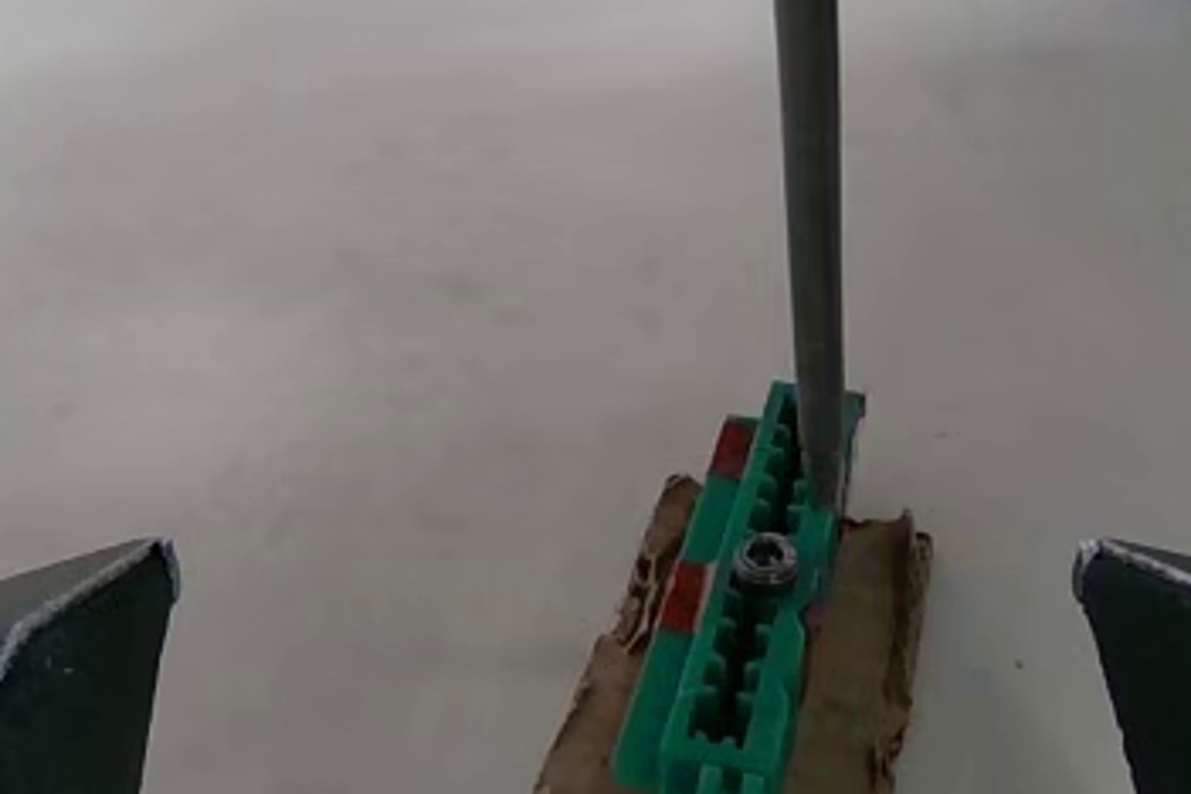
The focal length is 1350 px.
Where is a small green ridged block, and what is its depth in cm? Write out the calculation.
Location: (710, 724)
Opposite edges: (655, 628), (801, 658)
Span in the image = sqrt((801 - 655)**2 + (658 - 628)**2) = 149 px
Actual span ~ 1.2 cm
Depth = focal length * actual span / span in the image = 1350 * 1.2 / 149 = 10.9 cm
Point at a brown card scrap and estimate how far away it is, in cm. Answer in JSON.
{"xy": [860, 659], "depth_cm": 11.2}
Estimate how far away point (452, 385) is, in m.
0.149
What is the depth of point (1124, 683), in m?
0.097
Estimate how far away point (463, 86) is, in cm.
19.7
